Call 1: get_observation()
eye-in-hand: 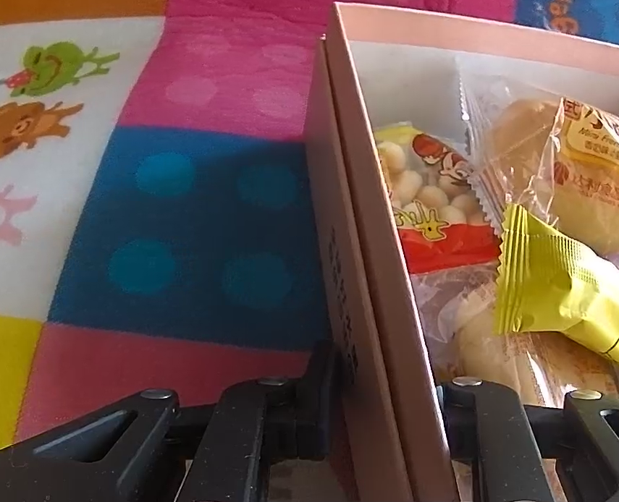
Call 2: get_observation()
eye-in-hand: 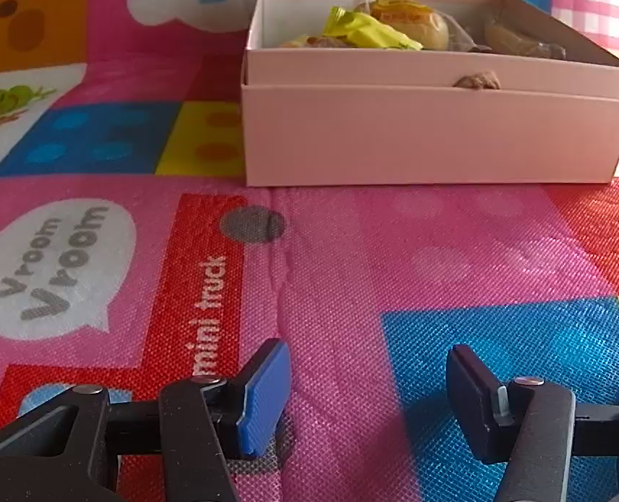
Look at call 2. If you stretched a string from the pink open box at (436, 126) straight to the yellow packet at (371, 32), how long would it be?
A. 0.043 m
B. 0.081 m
B
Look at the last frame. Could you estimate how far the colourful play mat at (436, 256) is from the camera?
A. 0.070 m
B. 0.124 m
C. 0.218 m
C
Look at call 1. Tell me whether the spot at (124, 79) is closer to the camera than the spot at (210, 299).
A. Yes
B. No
B
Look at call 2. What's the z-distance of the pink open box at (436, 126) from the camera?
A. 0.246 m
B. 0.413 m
A
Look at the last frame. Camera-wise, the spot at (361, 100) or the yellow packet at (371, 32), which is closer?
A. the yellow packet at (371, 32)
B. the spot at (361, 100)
B
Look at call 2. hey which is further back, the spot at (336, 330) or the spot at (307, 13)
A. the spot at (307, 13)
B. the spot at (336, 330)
A
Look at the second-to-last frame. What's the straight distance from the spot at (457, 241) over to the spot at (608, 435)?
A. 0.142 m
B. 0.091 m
B
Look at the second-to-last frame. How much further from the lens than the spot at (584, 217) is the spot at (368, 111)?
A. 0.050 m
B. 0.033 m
A
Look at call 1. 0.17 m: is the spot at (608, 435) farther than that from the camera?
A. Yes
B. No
B
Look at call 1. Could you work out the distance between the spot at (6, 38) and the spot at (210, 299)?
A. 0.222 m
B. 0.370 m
A
